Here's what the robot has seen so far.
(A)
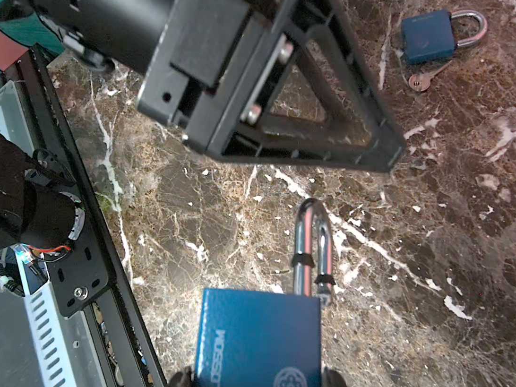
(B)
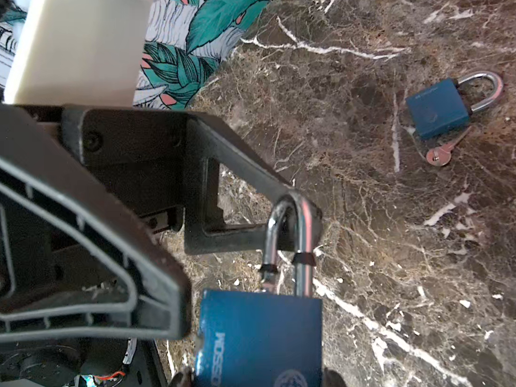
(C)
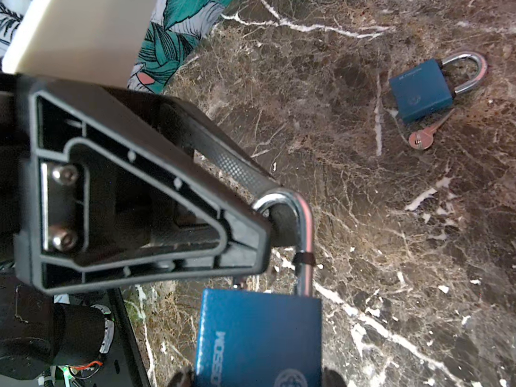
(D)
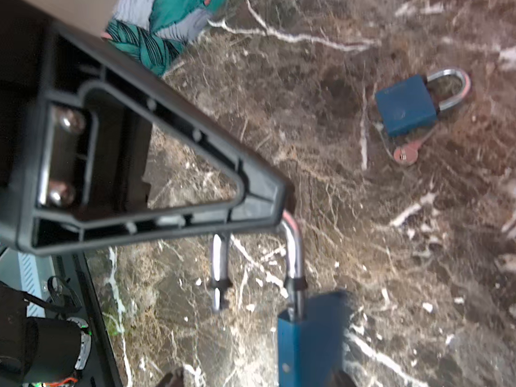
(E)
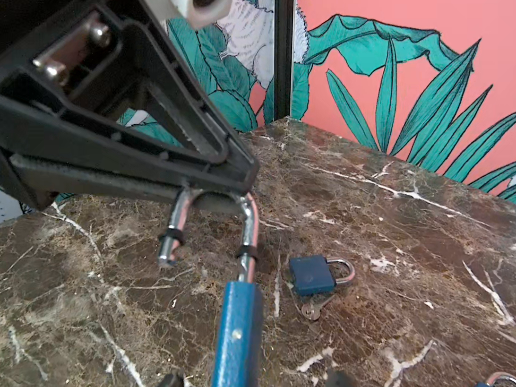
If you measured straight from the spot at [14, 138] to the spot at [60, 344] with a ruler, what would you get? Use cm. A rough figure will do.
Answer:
28 cm.
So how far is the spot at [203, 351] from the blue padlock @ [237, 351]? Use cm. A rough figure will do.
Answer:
22 cm.
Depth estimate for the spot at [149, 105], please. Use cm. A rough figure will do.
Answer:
13 cm.
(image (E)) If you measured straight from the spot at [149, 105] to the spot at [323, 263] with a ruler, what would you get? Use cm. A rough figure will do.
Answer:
27 cm.
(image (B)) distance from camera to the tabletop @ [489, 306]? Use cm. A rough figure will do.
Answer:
22 cm.
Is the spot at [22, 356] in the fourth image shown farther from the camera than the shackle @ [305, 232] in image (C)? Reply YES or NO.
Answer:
YES.
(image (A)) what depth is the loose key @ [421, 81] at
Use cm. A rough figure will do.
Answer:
31 cm.
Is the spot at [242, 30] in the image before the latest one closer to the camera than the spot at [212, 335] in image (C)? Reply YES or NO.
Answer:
NO.
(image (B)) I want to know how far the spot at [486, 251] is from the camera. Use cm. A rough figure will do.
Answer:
24 cm.
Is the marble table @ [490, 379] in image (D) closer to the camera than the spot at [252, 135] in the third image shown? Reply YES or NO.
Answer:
YES.
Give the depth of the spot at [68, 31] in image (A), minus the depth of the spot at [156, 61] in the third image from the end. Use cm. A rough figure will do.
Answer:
-44 cm.
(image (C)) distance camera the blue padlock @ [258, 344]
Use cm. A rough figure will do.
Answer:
9 cm.
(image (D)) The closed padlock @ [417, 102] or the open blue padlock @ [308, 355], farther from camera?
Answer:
The closed padlock.
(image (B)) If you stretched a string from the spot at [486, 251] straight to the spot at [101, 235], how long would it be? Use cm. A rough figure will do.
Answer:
26 cm.
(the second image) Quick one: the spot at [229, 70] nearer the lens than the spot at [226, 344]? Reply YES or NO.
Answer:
NO.
